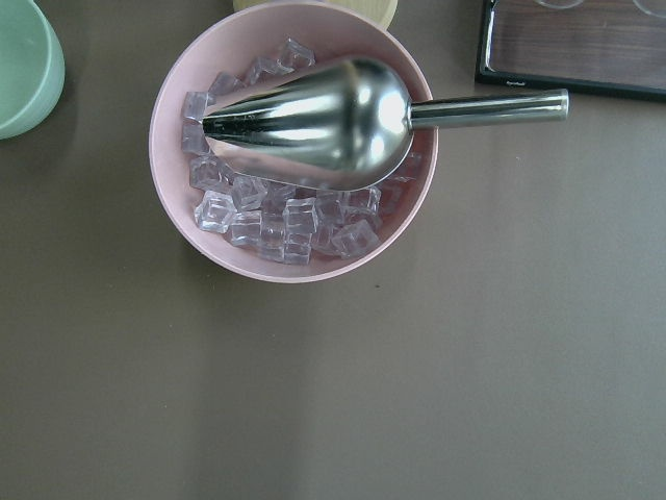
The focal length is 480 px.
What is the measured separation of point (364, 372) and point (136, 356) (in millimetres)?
196

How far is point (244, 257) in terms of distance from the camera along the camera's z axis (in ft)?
1.164

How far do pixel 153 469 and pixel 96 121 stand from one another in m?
0.309

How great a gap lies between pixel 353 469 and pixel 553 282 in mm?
226

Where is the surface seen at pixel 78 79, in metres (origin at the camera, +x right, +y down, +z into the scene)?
(-0.235, -0.155, 0.442)

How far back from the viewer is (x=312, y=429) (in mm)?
399

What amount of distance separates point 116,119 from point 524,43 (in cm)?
36.8

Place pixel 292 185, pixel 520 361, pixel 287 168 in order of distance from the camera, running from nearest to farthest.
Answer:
pixel 287 168 → pixel 292 185 → pixel 520 361

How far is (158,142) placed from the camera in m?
0.339

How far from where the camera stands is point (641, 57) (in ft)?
1.341

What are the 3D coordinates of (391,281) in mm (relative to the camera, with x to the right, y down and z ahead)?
(49, 28, 408)

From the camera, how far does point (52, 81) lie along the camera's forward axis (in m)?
0.398

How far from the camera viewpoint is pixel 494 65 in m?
0.414

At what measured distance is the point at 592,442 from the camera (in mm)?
386

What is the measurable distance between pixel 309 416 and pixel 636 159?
1.147ft

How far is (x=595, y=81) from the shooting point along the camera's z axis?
0.407 m

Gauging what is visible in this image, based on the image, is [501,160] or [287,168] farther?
[501,160]

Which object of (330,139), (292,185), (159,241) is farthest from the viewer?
(159,241)

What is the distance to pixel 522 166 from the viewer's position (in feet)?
1.349

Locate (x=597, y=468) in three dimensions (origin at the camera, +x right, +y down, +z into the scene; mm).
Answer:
(211, 176, 384)

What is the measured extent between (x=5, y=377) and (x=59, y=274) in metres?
0.100

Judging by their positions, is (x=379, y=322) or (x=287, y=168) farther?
(x=379, y=322)

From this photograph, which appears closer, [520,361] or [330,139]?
[330,139]
